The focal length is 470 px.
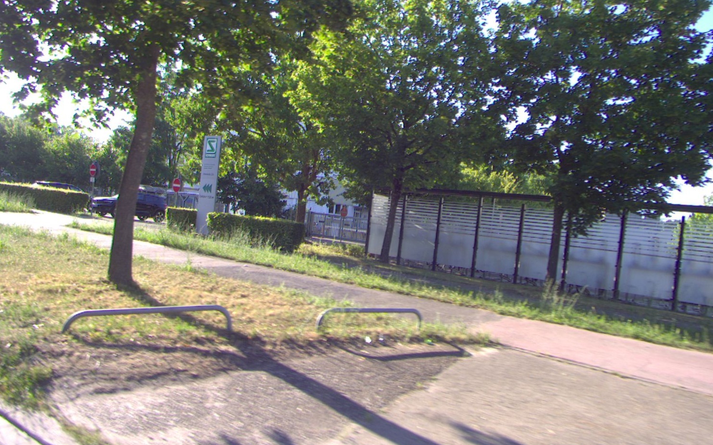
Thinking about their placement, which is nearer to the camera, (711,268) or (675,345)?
(675,345)

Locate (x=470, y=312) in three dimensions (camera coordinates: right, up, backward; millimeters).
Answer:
(2060, -1571, -8482)

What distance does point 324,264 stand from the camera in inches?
528

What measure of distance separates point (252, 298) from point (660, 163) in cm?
1018

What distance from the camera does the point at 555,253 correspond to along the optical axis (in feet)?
44.5

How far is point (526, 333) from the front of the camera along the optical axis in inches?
288

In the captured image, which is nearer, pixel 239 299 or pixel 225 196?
pixel 239 299

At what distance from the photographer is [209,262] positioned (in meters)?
11.5

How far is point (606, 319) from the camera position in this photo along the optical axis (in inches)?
344

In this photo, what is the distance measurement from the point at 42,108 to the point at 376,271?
9.17 meters

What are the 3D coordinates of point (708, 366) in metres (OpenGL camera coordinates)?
(4.76, -1.88, -6.35)

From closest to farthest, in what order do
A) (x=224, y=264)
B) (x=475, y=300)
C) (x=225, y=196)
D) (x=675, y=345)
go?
(x=675, y=345)
(x=475, y=300)
(x=224, y=264)
(x=225, y=196)

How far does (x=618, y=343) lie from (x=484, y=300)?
8.99 feet

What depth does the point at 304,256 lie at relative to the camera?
1643 centimetres

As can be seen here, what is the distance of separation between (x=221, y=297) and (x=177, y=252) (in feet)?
18.7

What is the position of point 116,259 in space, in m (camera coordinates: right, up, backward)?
(-3.75, -0.57, -7.35)

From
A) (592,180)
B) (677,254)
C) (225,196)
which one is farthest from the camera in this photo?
(225,196)

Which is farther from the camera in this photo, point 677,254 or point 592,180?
point 677,254

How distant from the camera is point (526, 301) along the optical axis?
10093mm

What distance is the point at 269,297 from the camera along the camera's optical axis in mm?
8011

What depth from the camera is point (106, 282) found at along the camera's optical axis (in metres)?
7.29

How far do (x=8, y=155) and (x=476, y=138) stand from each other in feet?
230

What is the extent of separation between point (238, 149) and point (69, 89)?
15490 mm
